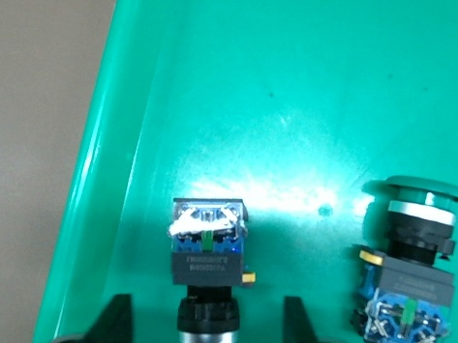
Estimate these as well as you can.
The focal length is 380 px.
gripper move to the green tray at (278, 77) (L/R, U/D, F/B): Right: 3.5 cm; up: 11.0 cm; forward: 5.5 cm.
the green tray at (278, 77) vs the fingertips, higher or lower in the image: Higher.
